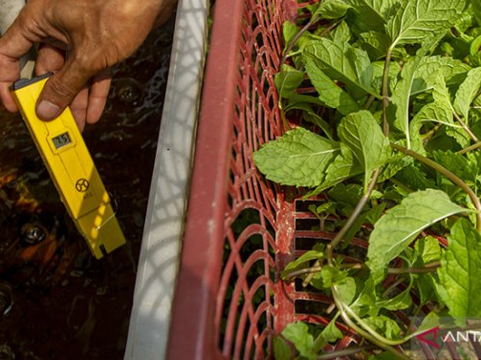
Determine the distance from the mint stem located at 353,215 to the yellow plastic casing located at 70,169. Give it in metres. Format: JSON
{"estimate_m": 0.231}
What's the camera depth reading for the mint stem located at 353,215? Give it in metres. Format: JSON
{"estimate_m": 0.587}
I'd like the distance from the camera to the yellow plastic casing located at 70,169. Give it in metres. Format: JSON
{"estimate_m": 0.689}
